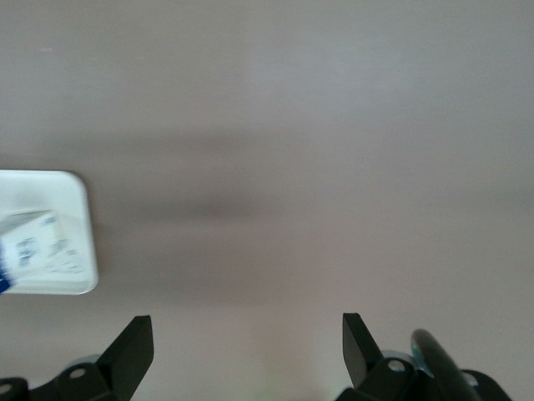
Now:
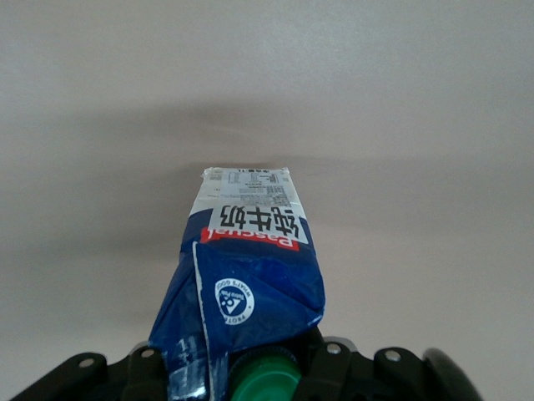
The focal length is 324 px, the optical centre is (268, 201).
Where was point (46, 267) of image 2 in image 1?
[207, 231]
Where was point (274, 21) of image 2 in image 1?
[394, 70]
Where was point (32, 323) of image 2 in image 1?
[187, 274]
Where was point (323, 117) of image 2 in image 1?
[419, 134]
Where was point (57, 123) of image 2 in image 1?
[238, 129]
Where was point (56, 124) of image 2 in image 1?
[238, 130]
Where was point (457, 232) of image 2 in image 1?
[511, 224]
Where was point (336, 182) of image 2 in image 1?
[424, 181]
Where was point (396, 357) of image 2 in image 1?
on the gripper
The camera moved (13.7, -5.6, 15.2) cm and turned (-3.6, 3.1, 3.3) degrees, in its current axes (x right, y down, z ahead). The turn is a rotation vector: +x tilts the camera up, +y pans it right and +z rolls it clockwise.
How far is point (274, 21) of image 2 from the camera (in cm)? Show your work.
Same point in image 1: (394, 70)
Lens distortion: small
Without the rotation = (394, 70) rotated by (3.6, -3.1, -3.3) degrees = (369, 42)
Disparity in x = 369 - 274 = 95 px
Pixels from centre = 369 - 268 = 101 px
Depth = (focal length * move right - pixels from centre * move ahead) / disparity = (324 * 13.7 - 101 * 15.2) / 95 = (4438.8 - 1535.2) / 95 = 2903.6 / 95 = 30.6 cm
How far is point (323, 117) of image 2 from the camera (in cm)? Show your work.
Same point in image 1: (419, 134)
Lens distortion: small
Without the rotation = (419, 134) rotated by (3.6, -3.1, -3.3) degrees = (396, 106)
Disparity in x = 396 - 323 = 73 px
Pixels from centre = 396 - 268 = 128 px
Depth = (focal length * move right - pixels from centre * move ahead) / disparity = (324 * 13.7 - 128 * 15.2) / 73 = (4438.8 - 1945.6) / 73 = 2493.2 / 73 = 34.2 cm
